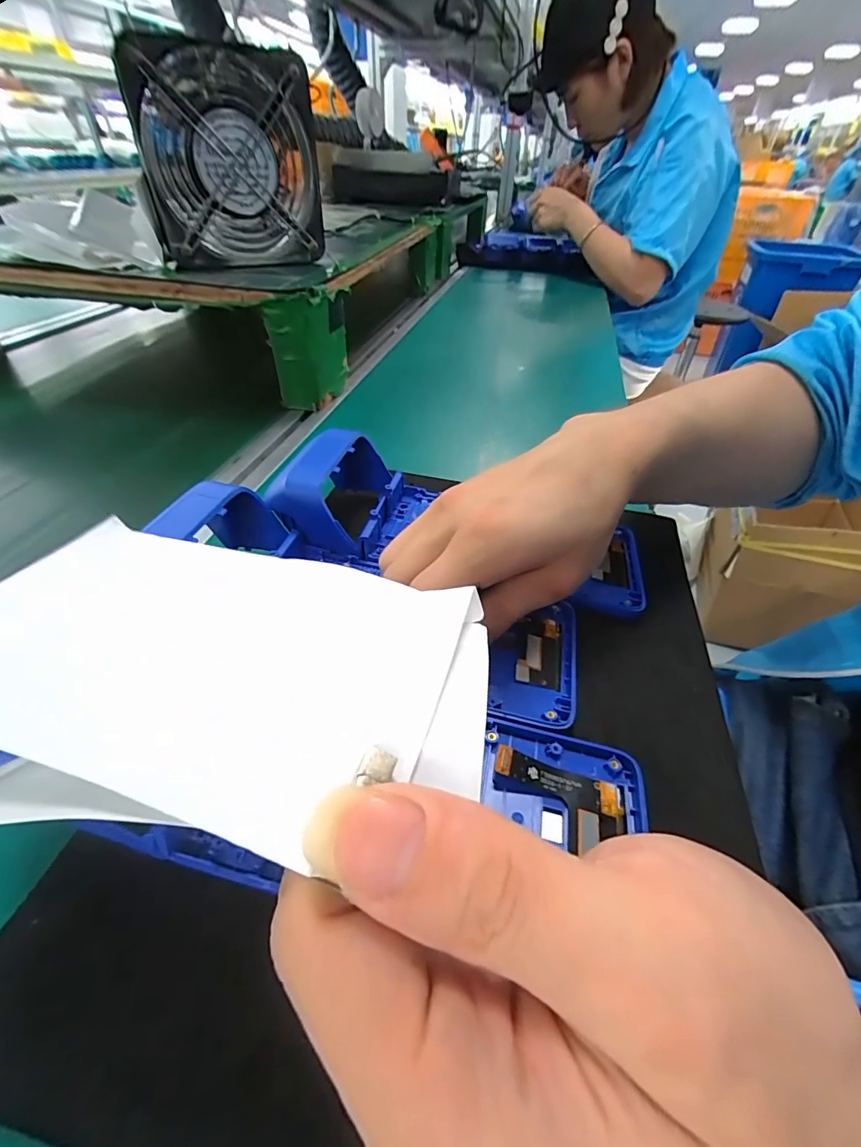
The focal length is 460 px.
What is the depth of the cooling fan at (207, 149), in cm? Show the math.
Opposite edges: (181, 33), (181, 268)
Actual span: about 21.3 cm
Span in the image = 268 - 33 = 235 px
Depth = focal length * actual span / span in the image = 460 * 21.3 / 235 = 41.7 cm
